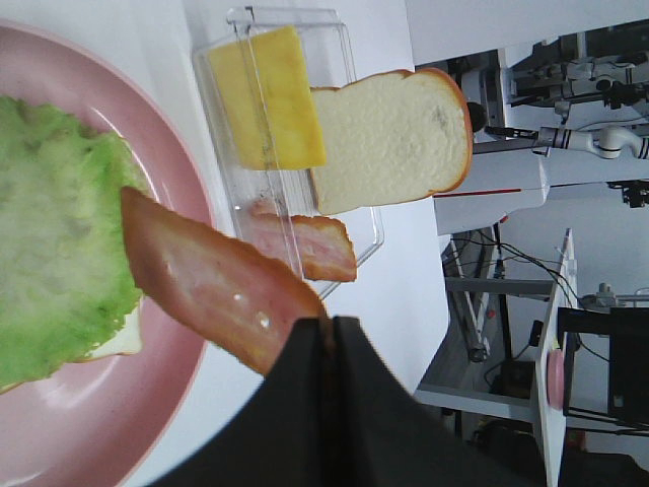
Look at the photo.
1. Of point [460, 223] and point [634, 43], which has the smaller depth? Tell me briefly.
Looks like point [460, 223].
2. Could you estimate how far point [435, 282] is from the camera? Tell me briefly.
About 70 cm from the camera.
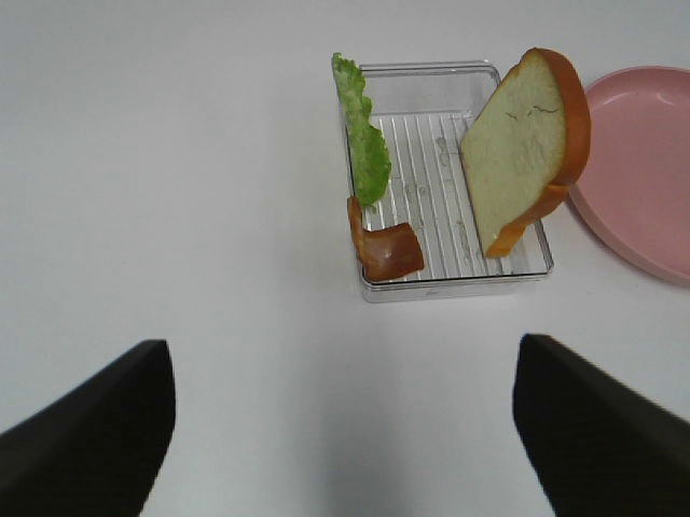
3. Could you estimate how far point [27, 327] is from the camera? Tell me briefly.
About 37 cm from the camera.
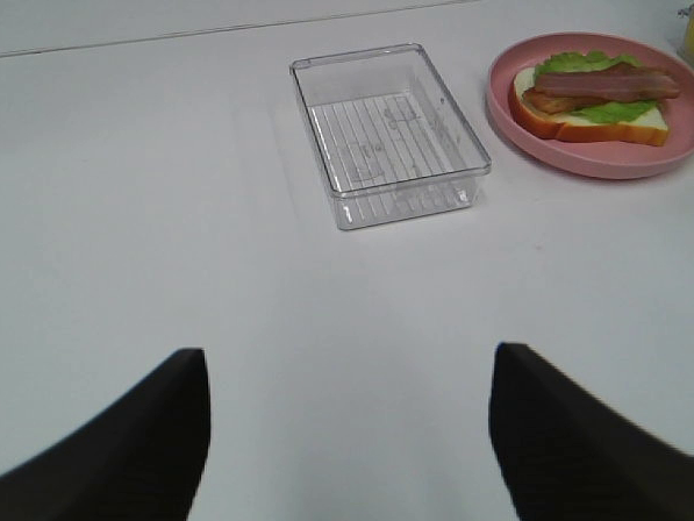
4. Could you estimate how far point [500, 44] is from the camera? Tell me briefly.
About 65 cm from the camera.
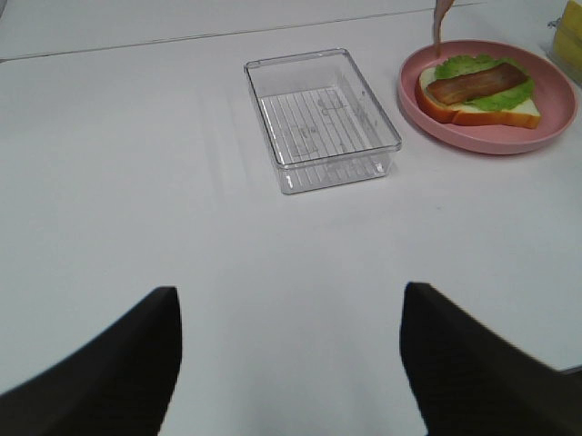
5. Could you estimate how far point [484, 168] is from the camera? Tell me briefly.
About 50 cm from the camera.
